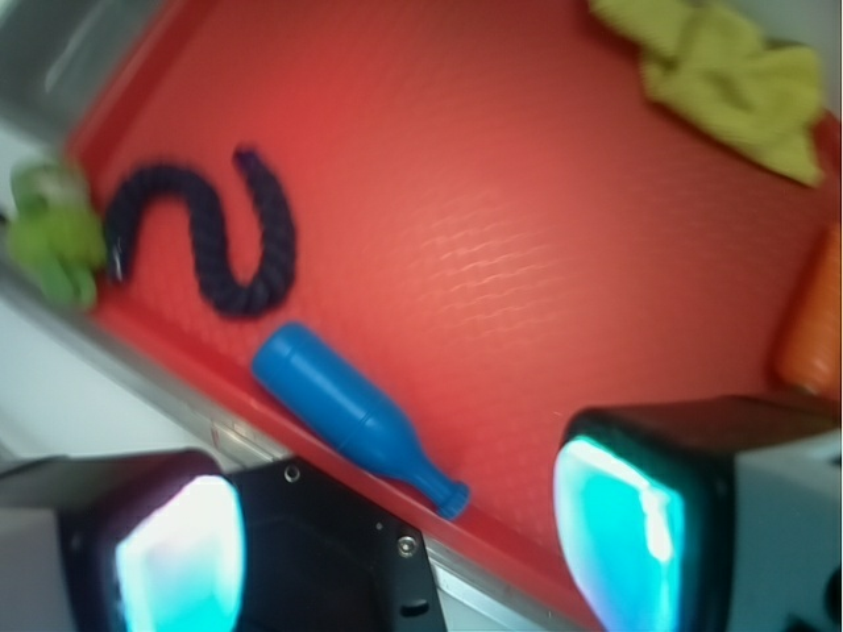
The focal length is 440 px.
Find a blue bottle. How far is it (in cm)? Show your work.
Pixel: (297, 368)
Edge pixels: (266, 341), (463, 510)
Size in the image = sqrt((463 - 266)**2 + (510 - 341)**2) = 260 px
Physical size ~ 10.4 cm
Distance = focal length * physical size / size in the image = 440 * 10.4 / 260 = 17.6 cm
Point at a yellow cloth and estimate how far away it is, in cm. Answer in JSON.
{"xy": [751, 92], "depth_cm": 19.5}
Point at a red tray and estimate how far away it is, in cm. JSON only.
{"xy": [531, 249], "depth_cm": 20.3}
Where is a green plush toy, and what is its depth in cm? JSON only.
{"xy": [57, 242], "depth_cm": 16.9}
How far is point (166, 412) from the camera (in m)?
0.194
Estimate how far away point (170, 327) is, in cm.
19.9
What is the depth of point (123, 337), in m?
0.193
